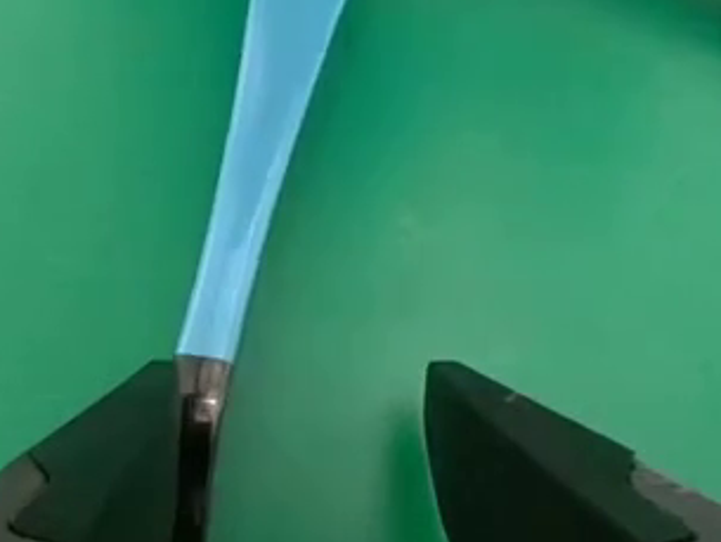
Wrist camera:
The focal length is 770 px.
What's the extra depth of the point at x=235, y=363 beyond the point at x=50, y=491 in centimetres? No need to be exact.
roughly 6 cm

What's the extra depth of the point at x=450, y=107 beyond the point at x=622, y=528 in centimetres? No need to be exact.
roughly 8 cm

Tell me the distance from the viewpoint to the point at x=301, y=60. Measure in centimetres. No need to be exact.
roughly 14 cm

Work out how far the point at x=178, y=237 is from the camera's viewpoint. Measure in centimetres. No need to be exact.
roughly 13 cm

